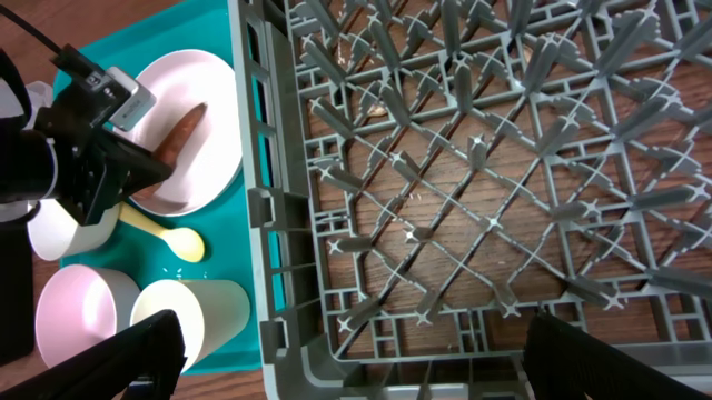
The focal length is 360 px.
Q: Please compare the spot at (266, 335) and the grey dish rack at (445, 167) and say which is nearer to the camera.
A: The spot at (266, 335).
Q: Tell me how far into the scene the spot at (435, 256) sits, measured from the camera.
A: 310 mm.
Q: Guess how far the spot at (101, 142) is from the lens.
A: 302 mm.
Q: camera to the spot at (169, 37) distance pls
A: 437 mm.
Q: Can you tell how far the spot at (660, 48) is from the camera?
A: 271 mm.
Q: Tell me how far into the scene the spot at (257, 136) sits, measured from the camera.
A: 281 mm.
Q: The grey dish rack at (445, 167) from the spot at (660, 48), distance?
A: 181 mm.
